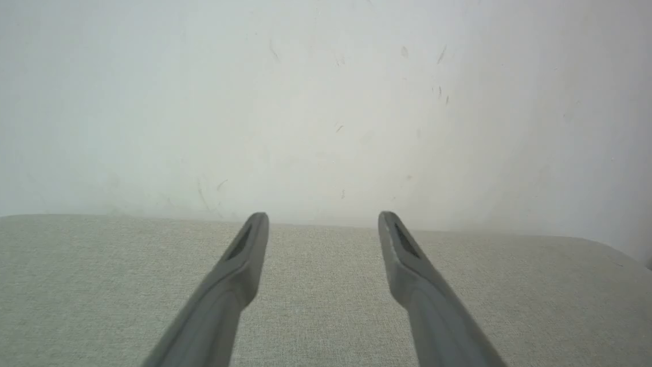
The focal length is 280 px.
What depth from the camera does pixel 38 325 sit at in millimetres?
232

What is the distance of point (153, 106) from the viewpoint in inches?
17.80

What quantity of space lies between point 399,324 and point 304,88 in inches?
14.14

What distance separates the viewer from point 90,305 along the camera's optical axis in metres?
0.256

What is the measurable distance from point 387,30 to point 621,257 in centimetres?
57.4

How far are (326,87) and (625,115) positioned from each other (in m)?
0.619

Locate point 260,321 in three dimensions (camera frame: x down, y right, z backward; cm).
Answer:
(12.5, -5.9, -25.9)

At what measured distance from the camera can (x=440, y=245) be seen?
41.8cm

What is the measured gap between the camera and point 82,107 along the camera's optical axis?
1.455ft

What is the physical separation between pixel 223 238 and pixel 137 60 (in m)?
0.297

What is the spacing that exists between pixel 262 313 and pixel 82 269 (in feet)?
0.660

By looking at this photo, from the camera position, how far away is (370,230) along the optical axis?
17.26 inches

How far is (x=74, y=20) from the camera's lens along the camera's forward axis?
0.386m

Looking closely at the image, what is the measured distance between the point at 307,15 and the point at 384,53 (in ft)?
0.422

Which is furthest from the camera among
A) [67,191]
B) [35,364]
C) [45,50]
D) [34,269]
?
[67,191]

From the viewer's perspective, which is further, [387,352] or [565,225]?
[565,225]

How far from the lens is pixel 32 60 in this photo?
0.405m

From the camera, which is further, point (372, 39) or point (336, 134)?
point (336, 134)

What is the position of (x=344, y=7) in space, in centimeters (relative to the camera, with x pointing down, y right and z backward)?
(-25.7, 2.6, -40.6)

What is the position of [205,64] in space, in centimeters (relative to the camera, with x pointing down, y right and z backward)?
(-18.0, -18.2, -42.7)

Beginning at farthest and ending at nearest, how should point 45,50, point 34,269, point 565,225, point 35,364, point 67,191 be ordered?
point 565,225, point 67,191, point 45,50, point 34,269, point 35,364

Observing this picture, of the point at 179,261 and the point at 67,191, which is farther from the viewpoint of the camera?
the point at 67,191

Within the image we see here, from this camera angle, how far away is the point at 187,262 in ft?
1.063
